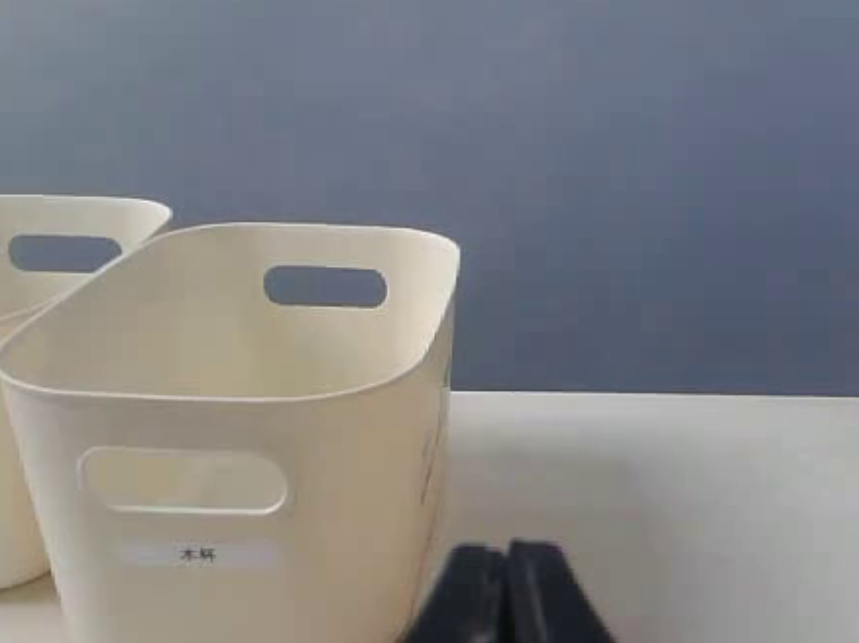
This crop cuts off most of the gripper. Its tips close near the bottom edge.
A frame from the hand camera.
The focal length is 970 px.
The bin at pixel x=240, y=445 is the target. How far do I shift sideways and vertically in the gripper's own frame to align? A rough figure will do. left 10 cm, down 9 cm
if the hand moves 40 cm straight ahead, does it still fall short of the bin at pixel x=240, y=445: no
